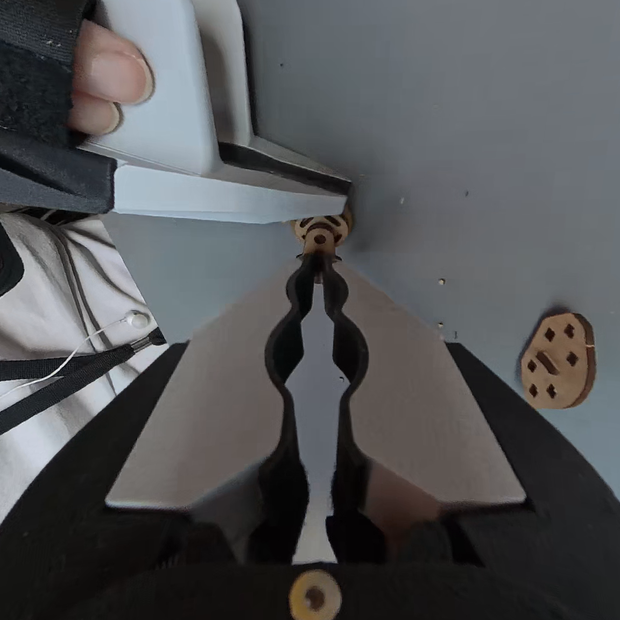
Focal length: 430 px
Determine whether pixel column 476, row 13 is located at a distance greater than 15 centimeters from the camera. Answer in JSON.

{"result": false}

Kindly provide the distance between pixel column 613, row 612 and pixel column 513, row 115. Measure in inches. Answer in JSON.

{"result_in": 4}

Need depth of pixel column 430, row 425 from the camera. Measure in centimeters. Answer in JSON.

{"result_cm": 8}

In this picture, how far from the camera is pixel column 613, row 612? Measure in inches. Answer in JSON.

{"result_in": 2}

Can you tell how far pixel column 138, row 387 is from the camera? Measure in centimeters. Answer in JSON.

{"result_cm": 9}

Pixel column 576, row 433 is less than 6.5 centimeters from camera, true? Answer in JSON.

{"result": false}

